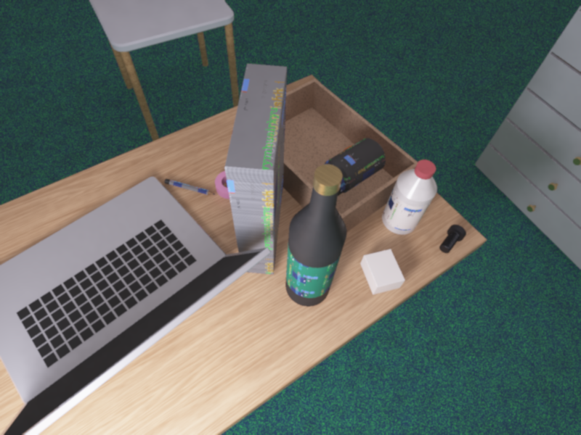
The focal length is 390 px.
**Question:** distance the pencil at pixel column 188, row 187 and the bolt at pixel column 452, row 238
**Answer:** about 50.2 centimeters

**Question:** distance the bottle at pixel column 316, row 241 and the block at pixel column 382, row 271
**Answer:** about 21.9 centimeters

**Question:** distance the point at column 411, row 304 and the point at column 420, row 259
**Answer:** about 68.1 centimeters

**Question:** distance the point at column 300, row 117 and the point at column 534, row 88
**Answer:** about 91.1 centimeters

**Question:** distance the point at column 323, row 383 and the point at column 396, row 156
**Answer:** about 75.8 centimeters

